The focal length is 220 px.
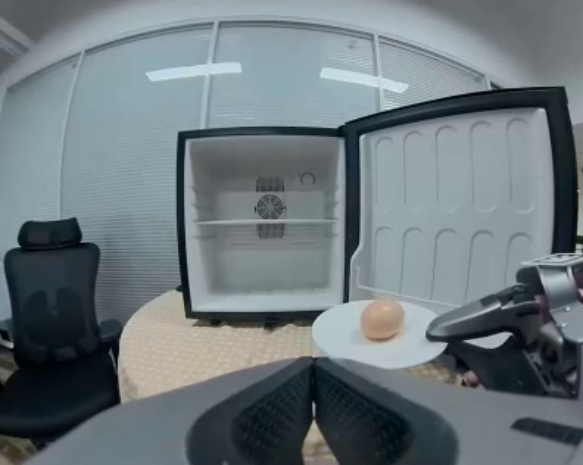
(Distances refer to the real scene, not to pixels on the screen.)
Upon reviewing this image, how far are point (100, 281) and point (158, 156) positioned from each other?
897mm

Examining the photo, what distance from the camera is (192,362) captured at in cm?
36.8

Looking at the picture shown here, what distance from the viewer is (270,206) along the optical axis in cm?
71.2

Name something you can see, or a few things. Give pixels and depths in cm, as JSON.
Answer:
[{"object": "plate", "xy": [349, 334], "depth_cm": 22.1}]

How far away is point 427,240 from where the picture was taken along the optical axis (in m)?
0.359

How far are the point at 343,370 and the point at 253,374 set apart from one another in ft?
0.132

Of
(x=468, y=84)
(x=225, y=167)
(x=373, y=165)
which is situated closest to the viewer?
(x=373, y=165)

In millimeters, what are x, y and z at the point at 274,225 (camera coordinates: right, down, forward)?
(-55, -22, 725)

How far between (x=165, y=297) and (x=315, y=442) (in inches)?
27.69

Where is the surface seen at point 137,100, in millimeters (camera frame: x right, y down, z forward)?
(-998, -866, 1196)

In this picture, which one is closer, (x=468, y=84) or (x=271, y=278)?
(x=271, y=278)

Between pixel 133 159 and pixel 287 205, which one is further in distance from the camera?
pixel 133 159

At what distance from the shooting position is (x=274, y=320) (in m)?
0.523

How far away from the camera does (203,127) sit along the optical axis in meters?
1.237

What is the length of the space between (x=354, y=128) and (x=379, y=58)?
142.0 cm

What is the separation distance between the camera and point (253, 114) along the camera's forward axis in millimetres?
1256

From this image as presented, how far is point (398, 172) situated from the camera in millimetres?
395

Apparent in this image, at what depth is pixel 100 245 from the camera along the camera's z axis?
47.44 inches
